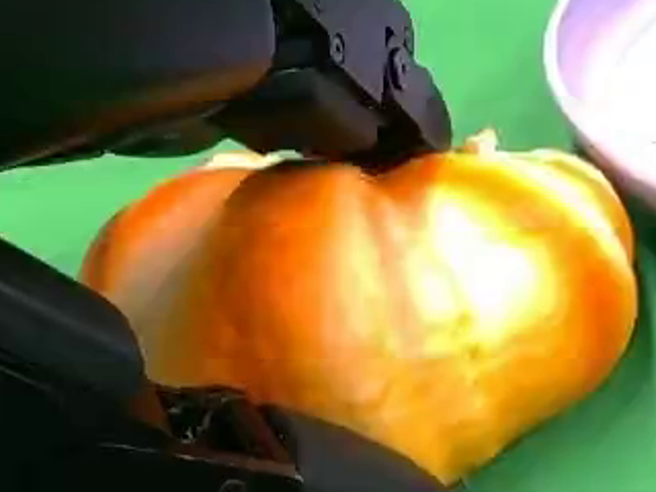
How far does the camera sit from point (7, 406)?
7.8 centimetres

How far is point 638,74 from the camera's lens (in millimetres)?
219

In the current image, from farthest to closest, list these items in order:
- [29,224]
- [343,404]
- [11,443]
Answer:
[29,224]
[343,404]
[11,443]

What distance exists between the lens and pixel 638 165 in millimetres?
162

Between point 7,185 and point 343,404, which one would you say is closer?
point 343,404

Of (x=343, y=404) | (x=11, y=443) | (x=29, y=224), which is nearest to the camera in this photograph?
(x=11, y=443)

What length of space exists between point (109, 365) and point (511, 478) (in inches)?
3.05

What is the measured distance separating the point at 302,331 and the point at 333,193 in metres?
0.024

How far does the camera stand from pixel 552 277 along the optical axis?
0.134 metres

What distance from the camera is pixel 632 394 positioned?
143mm

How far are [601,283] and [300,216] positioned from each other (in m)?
0.052

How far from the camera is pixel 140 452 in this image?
0.271 feet

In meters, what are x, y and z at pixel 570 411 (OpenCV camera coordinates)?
(0.043, 0.029, 0.143)

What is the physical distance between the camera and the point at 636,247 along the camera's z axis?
0.174 meters

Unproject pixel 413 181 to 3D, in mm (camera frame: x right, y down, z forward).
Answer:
(14, -11, 139)

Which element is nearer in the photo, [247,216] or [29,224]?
[247,216]

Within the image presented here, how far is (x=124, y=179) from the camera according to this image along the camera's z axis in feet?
0.854

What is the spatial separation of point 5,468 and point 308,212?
65 mm

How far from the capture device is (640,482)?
128 millimetres

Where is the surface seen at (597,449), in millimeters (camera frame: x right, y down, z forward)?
(45, 34, 135)

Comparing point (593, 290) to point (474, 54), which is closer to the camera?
point (593, 290)

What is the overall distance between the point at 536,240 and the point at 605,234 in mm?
14
